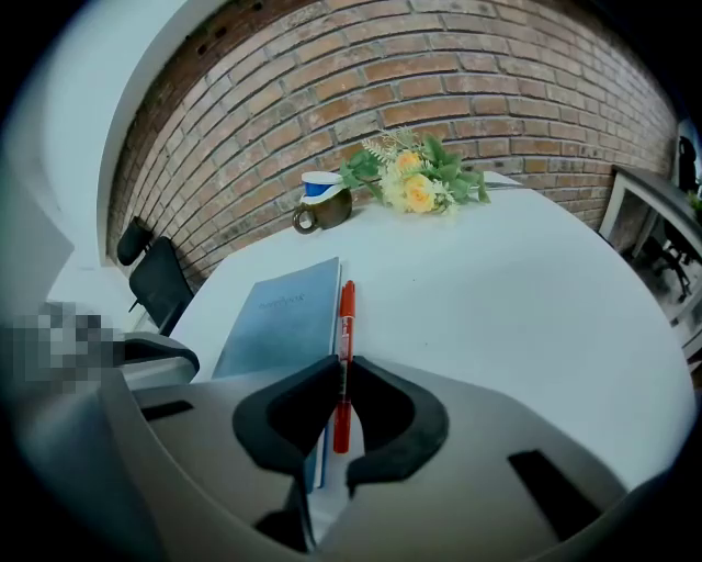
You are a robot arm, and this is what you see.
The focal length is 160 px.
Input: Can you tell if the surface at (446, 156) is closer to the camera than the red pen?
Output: no
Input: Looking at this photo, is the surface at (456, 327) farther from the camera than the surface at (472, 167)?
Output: no
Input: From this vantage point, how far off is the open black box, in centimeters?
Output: not found
